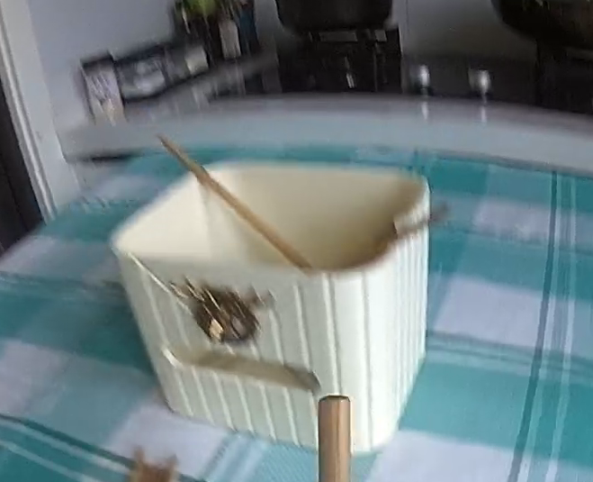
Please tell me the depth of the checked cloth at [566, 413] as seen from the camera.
312 mm.
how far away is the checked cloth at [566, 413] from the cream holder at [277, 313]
200 mm.
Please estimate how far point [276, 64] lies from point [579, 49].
587 mm.
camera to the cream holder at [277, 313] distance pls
267 mm.
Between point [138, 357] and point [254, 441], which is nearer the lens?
Point [254, 441].
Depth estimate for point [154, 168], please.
800 mm.
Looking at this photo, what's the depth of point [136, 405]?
366 mm.
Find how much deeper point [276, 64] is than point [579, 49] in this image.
356 mm.
